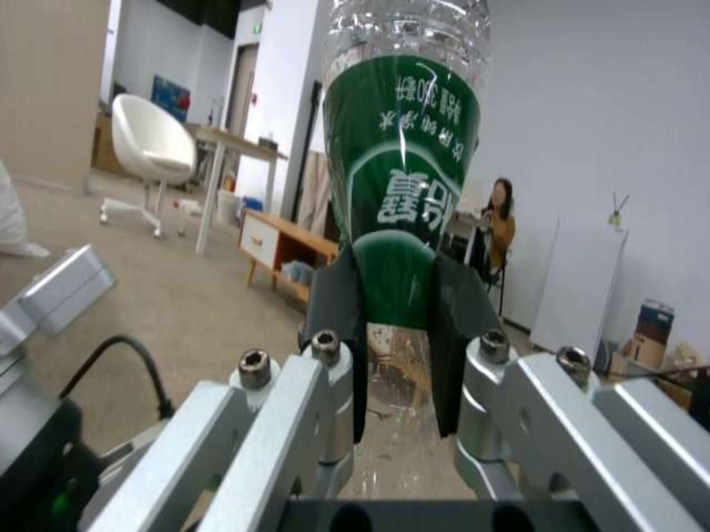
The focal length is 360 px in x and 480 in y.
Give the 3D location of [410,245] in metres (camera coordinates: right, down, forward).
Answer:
(0.017, -0.005, 0.110)

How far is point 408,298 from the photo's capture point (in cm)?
11.1

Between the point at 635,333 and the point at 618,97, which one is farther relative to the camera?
the point at 618,97

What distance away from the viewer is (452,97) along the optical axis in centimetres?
10.8

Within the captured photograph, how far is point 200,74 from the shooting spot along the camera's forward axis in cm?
637.4

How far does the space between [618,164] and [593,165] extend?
0.204 m

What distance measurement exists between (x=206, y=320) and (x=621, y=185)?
3.757 m

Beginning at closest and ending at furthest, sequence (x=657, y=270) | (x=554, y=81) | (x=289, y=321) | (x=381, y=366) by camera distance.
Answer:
(x=381, y=366) → (x=289, y=321) → (x=657, y=270) → (x=554, y=81)

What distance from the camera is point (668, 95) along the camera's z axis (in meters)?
3.216

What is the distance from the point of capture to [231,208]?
4.445m

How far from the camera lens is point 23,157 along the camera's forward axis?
299.3cm

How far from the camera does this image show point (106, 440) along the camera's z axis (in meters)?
0.855

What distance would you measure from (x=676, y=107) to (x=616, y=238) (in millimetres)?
1048

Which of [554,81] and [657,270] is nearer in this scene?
[657,270]

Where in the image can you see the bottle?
(404, 169)

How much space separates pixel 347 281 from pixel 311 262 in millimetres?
2093

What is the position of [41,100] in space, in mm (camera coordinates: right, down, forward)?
(-2647, -1042, 3014)

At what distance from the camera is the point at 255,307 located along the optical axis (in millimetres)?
2025
